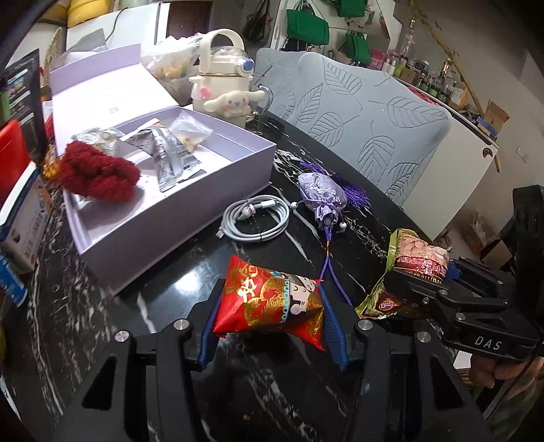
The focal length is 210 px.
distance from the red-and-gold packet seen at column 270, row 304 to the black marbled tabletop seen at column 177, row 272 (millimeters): 110
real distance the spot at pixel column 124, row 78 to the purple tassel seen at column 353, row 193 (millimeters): 483
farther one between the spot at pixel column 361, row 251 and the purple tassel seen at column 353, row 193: purple tassel seen at column 353, row 193
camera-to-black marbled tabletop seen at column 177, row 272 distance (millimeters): 166
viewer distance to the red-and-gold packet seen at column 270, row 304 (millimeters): 91
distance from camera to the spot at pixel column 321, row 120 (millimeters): 482
